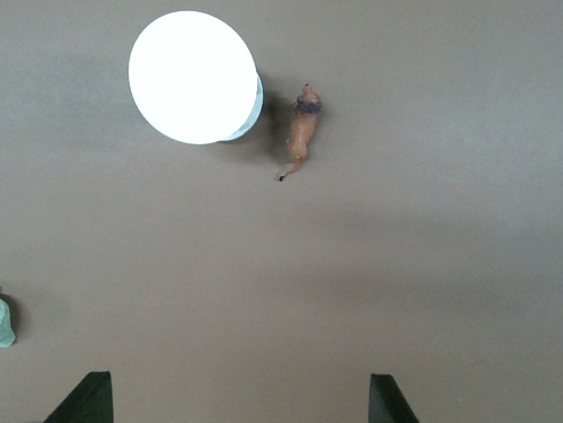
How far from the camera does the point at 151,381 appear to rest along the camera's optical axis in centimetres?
66.5

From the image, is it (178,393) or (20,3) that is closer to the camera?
(20,3)

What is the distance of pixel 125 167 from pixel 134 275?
0.524 feet

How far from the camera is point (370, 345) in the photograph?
681mm

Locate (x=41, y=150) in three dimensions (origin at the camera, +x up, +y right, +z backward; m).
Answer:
(0.086, -0.339, -0.608)

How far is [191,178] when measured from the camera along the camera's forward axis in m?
0.629

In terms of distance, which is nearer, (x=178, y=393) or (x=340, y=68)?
(x=340, y=68)

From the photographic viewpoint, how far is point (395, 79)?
630mm

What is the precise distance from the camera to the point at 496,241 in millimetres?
672

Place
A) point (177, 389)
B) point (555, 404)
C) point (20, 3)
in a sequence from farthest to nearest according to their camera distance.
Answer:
point (555, 404) > point (177, 389) > point (20, 3)

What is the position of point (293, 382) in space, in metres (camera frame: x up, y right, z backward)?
(-0.273, 0.020, -0.681)

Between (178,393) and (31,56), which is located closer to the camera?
(31,56)

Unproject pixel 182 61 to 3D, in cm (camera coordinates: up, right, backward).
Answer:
(13.3, -8.8, -39.2)

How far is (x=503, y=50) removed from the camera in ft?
2.083

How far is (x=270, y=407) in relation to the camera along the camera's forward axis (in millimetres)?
684

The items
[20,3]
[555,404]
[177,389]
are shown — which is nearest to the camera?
[20,3]

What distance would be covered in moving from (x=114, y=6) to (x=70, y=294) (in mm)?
413

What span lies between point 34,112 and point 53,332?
1.064 feet

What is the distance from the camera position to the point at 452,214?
0.662 meters

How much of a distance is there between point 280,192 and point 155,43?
30.3 centimetres

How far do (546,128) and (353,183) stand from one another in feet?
0.965

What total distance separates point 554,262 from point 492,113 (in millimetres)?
254

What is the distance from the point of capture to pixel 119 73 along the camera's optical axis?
0.602 metres
